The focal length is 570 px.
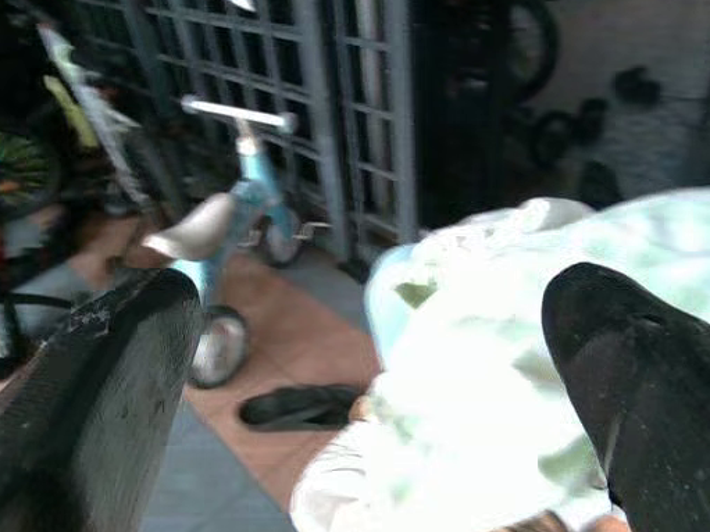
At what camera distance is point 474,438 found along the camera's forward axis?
0.236 m

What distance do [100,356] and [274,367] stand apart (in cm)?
113.0

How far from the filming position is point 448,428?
0.804 feet

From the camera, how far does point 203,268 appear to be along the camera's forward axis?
1.152 meters

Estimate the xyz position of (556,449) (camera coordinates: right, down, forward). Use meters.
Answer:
(0.078, 0.071, 0.218)

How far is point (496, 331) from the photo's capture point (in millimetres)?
269

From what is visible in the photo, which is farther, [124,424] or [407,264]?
[407,264]

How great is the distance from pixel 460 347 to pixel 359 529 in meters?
0.094

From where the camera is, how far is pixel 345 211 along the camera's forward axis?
51.17 inches

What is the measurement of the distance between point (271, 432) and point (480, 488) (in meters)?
0.876

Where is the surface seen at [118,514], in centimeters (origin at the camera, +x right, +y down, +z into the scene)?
(-3.0, 3.1, 7.0)

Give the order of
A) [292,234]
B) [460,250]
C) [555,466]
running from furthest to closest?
[292,234]
[460,250]
[555,466]

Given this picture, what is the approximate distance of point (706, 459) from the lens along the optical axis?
65 mm

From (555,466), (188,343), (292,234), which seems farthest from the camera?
(292,234)

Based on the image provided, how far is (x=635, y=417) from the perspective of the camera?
0.078 m

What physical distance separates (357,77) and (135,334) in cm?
112.7

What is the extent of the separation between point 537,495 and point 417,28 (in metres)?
0.985

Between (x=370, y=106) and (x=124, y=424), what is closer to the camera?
(x=124, y=424)

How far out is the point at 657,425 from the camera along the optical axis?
0.073m

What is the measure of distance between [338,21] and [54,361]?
43.92 inches

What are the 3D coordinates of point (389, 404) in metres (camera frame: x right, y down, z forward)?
(0.016, 0.065, 0.263)

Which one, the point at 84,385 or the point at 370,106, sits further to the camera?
the point at 370,106

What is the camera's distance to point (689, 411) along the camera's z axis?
6.7cm
